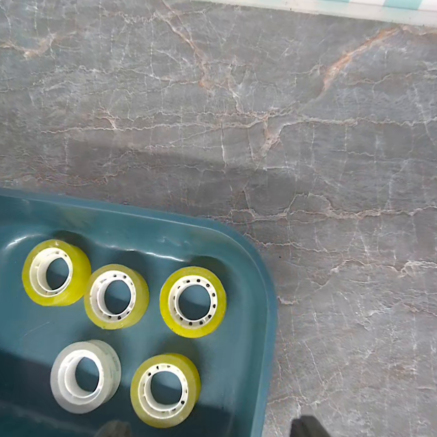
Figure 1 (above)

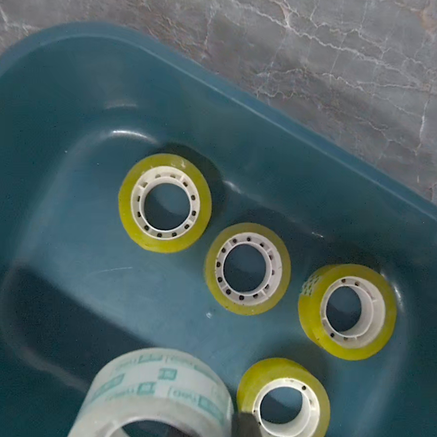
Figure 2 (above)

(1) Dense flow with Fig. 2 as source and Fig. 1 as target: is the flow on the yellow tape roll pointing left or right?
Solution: left
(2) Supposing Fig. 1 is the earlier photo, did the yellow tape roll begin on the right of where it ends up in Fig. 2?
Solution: no
